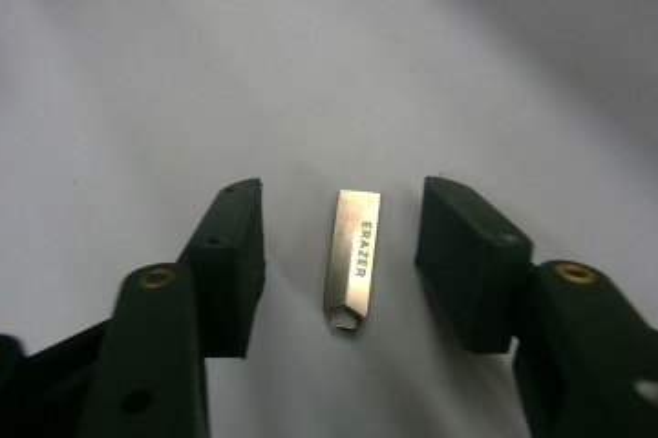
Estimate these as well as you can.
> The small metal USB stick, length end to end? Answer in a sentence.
End to end, the small metal USB stick spans about 3.8cm.
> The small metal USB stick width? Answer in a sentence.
The width of the small metal USB stick is 1.2cm.
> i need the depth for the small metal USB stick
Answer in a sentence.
The small metal USB stick lies at roughly 10.7cm from the camera.
